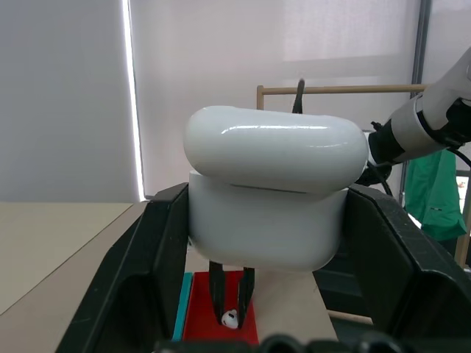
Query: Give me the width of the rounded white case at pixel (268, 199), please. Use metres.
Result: 0.050 metres.
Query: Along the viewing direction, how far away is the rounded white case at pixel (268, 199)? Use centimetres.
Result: 9.0 centimetres.
